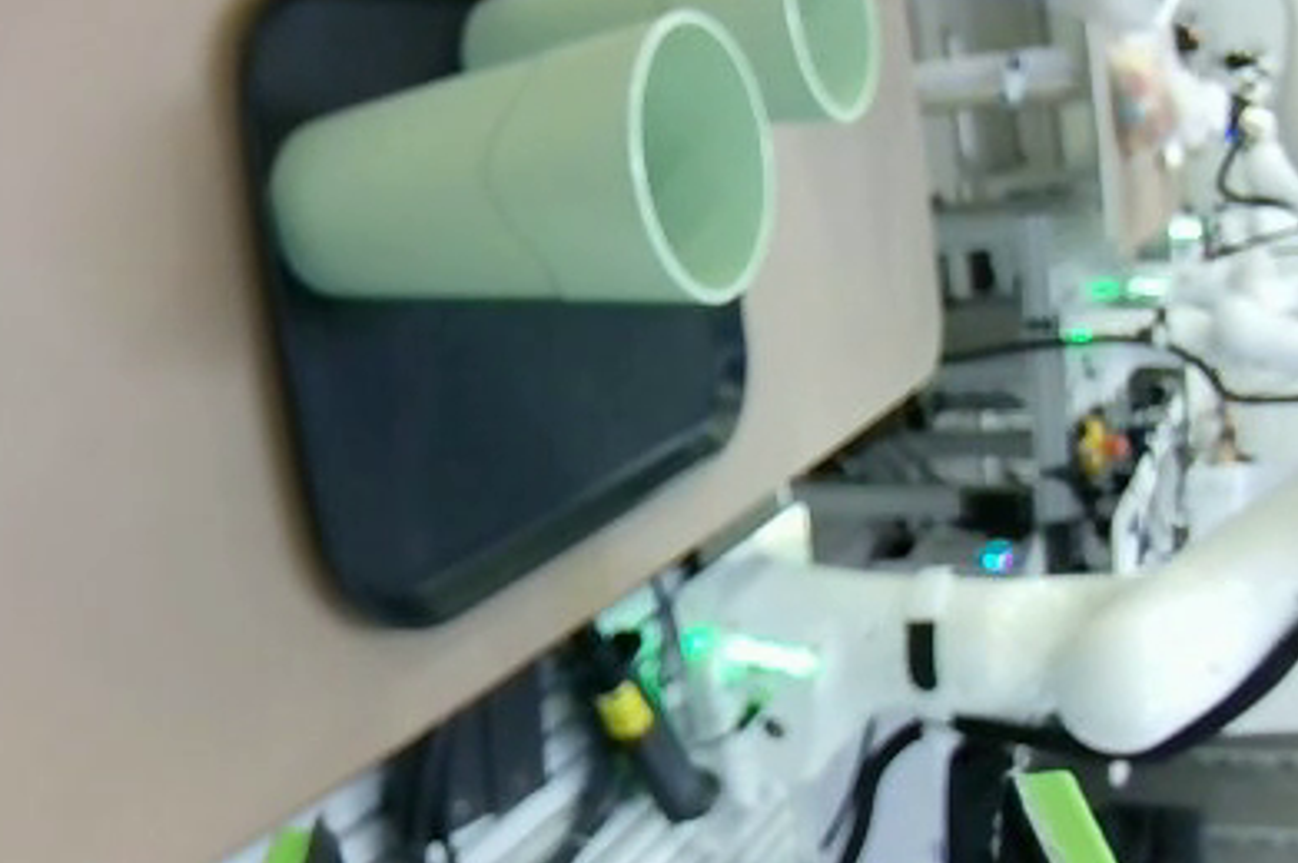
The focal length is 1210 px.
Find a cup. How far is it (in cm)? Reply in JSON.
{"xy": [592, 170], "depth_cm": 32.6}
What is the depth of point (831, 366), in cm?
83.0
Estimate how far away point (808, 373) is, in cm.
79.5
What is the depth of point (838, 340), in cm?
83.9
